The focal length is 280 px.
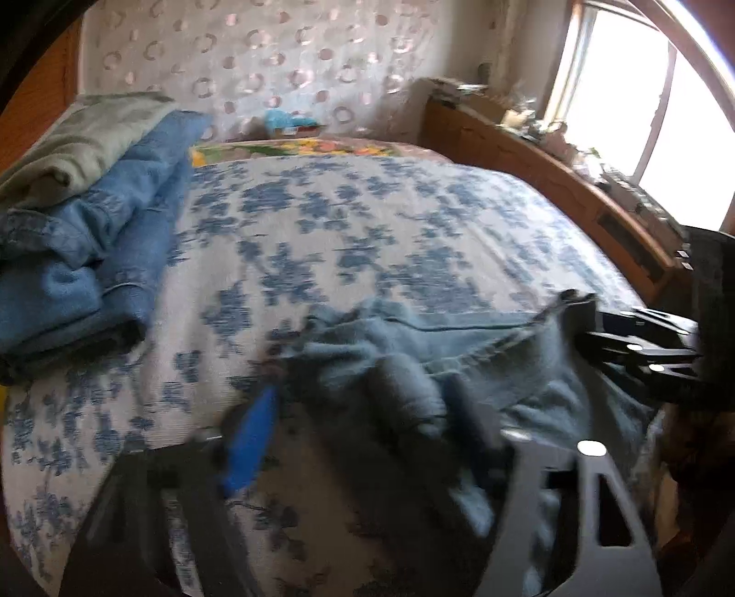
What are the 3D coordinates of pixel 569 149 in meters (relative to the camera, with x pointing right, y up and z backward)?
(1.179, 0.901, -1.092)

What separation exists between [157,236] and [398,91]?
2034 millimetres

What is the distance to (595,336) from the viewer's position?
0.491 feet

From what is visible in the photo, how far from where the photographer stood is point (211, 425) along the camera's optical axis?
0.338 ft

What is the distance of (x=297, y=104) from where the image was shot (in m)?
1.43

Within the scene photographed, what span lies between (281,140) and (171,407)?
4.066 ft

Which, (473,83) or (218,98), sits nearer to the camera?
(218,98)

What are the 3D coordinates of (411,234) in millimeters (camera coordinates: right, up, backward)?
(41, 60, -223)

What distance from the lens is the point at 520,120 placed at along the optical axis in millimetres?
1263

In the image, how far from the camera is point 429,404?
0.284ft

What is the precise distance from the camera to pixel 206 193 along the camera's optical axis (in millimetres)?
224

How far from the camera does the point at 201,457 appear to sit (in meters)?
0.07

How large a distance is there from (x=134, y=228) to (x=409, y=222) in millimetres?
207

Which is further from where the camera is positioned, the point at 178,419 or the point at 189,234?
the point at 189,234

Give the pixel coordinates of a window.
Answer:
(643, 114)

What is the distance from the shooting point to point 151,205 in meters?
0.13

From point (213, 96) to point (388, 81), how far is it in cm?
112.4
